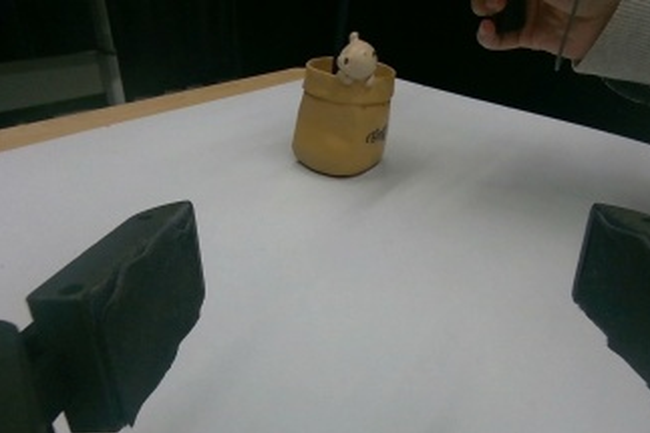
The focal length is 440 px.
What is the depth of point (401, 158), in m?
0.409
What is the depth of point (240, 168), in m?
0.358
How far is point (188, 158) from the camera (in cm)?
36.1
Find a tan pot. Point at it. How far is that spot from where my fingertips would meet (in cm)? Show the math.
Where the fingertips would meet: pixel (397, 249), depth ≈ 11.2 cm
Tan pot: pixel (345, 111), depth ≈ 33.1 cm
Forward = object depth - fingertip depth = 33.1 - 11.2 = 21.9 cm
Right of the fingertips ≈ -2.0 cm
Down from the fingertips ≈ -10.0 cm
Straight-line distance = sqrt(forward^2 + right^2 + down^2) = sqrt(21.9^2 + (-2.0)^2 + (-10.0)^2) = 24.2 cm
